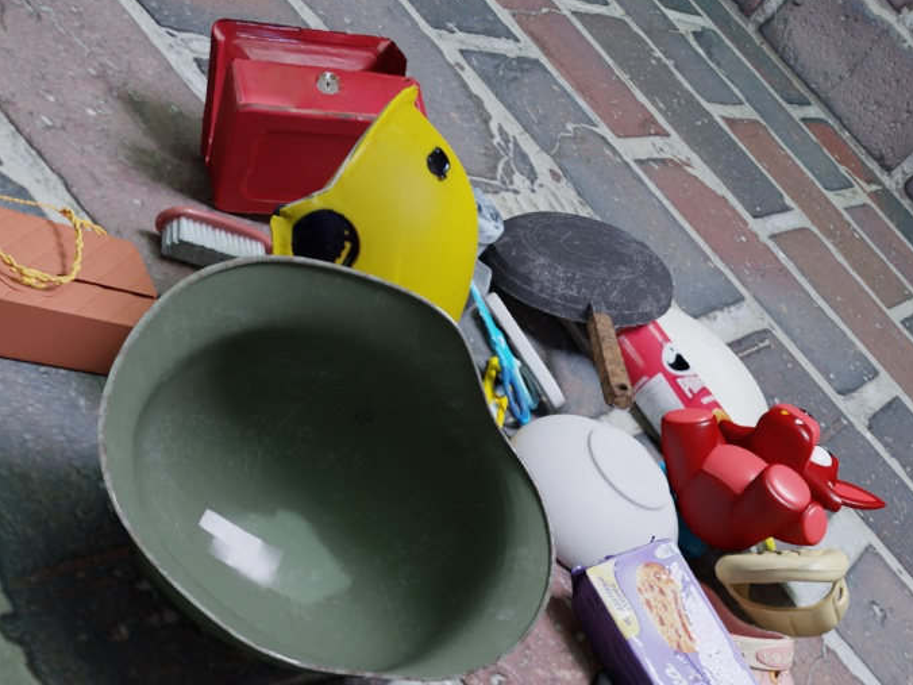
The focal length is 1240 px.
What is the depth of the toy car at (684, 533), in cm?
115.7
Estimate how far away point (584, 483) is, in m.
1.02
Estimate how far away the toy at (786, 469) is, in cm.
111.4
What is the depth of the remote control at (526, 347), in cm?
113.7
